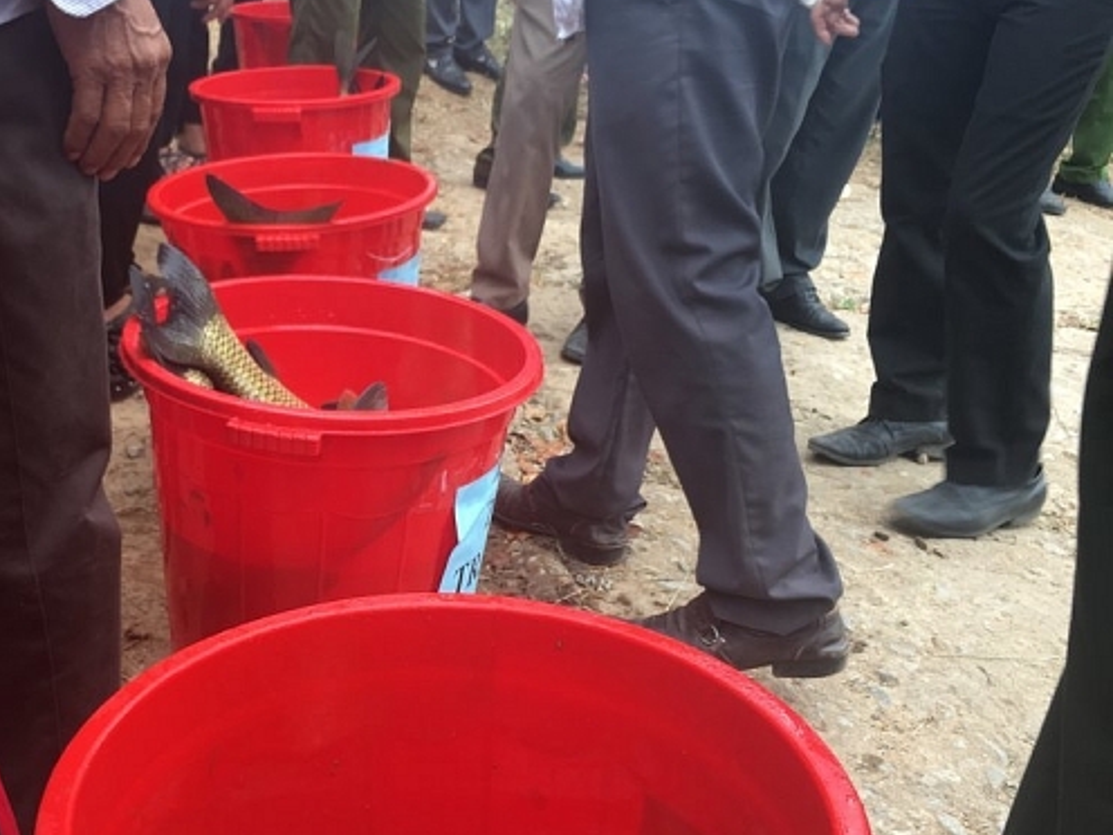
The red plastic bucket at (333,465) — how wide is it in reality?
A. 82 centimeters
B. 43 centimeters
B
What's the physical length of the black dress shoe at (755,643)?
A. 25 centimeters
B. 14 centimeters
A
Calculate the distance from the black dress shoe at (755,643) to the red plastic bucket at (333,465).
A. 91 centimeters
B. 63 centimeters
B
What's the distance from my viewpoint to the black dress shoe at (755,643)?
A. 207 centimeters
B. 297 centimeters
A
